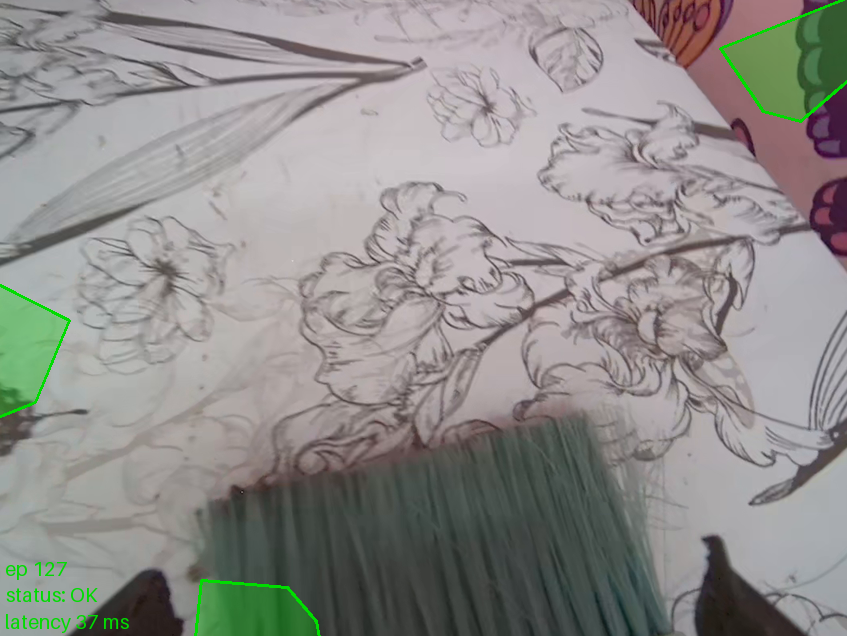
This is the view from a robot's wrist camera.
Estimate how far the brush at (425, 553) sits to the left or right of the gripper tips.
Left by 3 mm
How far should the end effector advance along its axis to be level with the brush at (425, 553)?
44 mm
